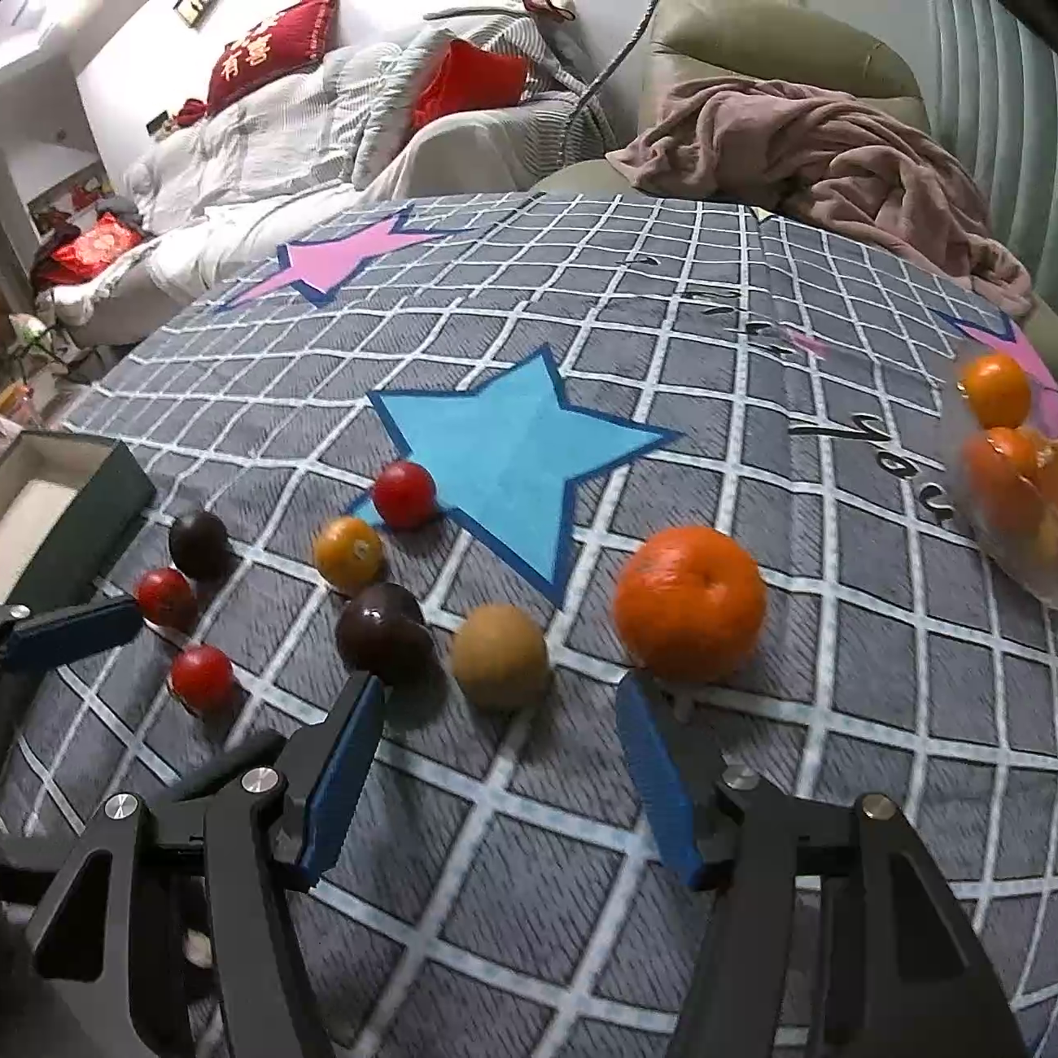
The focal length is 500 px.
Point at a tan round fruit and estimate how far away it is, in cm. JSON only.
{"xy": [499, 648], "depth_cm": 11.7}
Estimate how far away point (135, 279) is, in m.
1.245
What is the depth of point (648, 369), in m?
0.206
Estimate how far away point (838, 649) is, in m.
0.120
